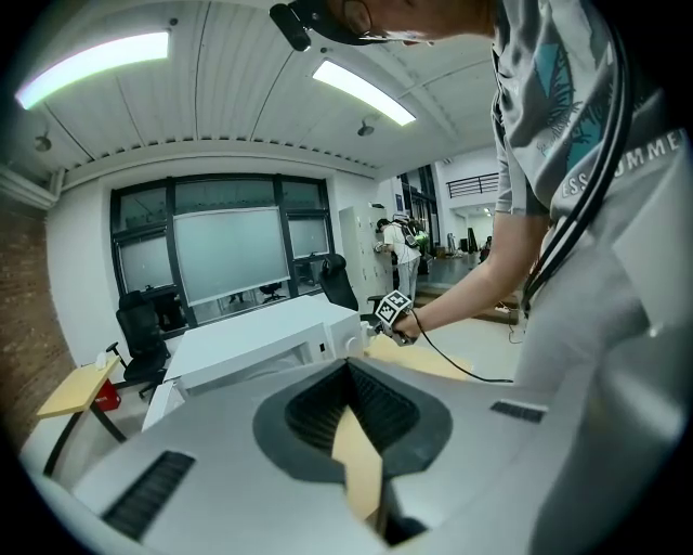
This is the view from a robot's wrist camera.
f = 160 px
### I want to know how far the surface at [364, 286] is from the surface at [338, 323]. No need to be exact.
Straight-line distance, the surface at [364, 286] to the surface at [338, 323]: 9 ft.

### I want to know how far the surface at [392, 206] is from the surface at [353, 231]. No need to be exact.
Straight-line distance, the surface at [392, 206] to the surface at [353, 231]: 7 ft.

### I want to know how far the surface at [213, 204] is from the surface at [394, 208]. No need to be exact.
Straight-line distance, the surface at [213, 204] to the surface at [394, 208]: 13 ft.

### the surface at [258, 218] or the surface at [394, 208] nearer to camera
Comparing the surface at [258, 218] and the surface at [394, 208], the smaller distance from the camera belongs to the surface at [258, 218].

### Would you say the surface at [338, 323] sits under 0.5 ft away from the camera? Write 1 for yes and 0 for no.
0

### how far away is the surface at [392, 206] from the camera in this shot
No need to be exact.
The surface at [392, 206] sits 14 ft from the camera.

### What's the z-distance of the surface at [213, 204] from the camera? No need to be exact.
The photo places the surface at [213, 204] at a depth of 6 ft.

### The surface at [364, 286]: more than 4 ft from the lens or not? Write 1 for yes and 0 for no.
1

